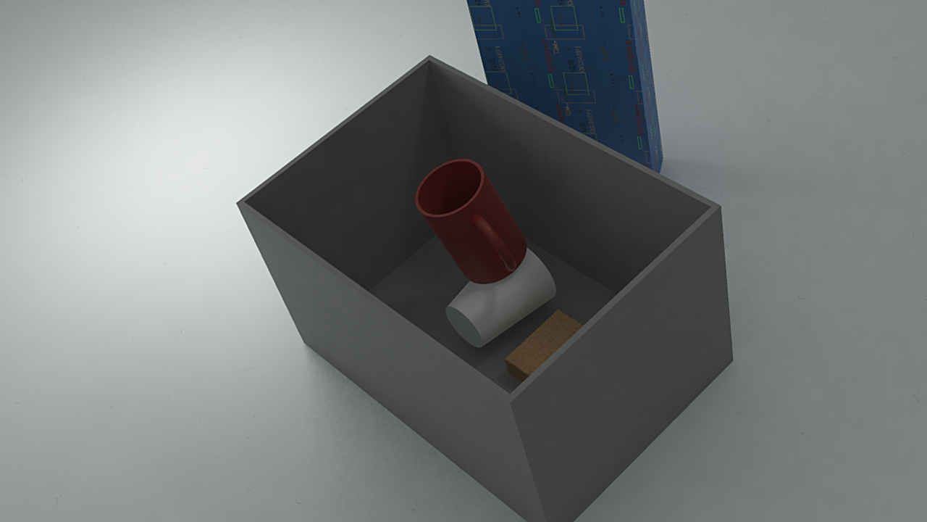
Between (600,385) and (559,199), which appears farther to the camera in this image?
(559,199)

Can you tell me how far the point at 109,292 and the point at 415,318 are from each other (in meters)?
0.392

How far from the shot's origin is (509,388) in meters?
1.249

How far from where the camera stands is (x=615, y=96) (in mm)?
1298

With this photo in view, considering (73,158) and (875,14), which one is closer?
(875,14)

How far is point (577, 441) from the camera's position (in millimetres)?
1072

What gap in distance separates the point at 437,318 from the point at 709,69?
0.478 metres

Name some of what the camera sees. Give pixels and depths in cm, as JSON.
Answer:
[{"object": "mug", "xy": [473, 225], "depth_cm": 118.5}]

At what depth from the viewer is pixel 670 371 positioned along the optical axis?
113.4 centimetres

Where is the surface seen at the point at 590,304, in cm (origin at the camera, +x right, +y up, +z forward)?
(13.4, -4.5, 130.0)

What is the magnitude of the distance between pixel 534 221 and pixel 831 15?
49.9 cm

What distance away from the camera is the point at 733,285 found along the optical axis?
4.203 feet

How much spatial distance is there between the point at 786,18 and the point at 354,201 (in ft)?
2.044

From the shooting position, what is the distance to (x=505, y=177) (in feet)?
4.340

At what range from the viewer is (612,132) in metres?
1.339

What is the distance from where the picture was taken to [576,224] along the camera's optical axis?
1.268 m

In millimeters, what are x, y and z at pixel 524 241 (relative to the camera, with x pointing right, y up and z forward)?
(62, 19, 1252)

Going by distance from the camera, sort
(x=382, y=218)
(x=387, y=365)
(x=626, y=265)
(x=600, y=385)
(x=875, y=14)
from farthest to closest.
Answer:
(x=875, y=14), (x=382, y=218), (x=626, y=265), (x=387, y=365), (x=600, y=385)
